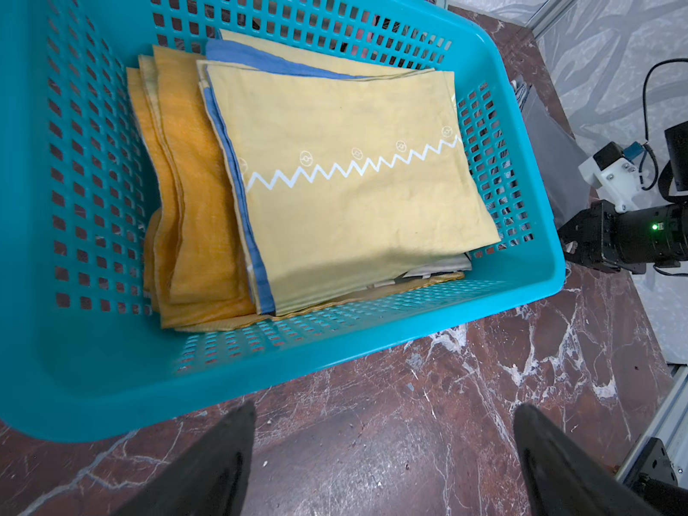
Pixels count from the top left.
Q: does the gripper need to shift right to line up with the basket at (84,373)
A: No
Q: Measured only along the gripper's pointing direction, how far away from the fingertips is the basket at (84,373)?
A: 2.1 centimetres more.
